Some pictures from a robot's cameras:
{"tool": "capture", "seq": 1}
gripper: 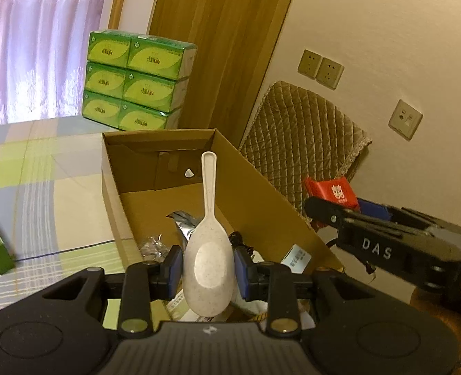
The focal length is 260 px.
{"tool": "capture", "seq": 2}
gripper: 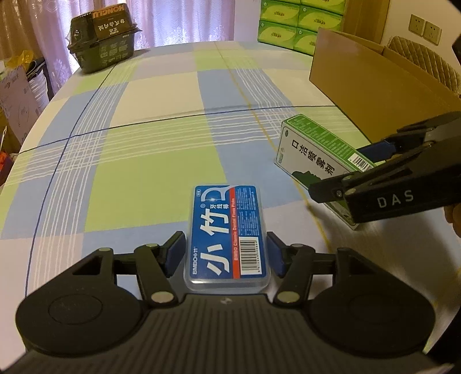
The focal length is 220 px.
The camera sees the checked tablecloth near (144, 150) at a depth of 9.7 in.
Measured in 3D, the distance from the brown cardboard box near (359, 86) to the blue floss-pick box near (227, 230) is 12.0 in.
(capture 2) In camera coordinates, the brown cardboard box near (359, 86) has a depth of 10.4 in.
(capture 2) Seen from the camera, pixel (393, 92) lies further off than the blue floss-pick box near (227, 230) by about 2.5 in.
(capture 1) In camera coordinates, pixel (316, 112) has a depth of 30.2 in.
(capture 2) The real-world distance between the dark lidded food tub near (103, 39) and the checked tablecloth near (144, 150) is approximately 15.7 in.
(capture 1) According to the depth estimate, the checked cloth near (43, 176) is 16.1 in from the camera.
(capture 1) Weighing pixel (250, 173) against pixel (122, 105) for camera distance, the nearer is pixel (250, 173).
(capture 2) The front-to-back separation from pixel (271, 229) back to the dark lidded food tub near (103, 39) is 7.8 in.
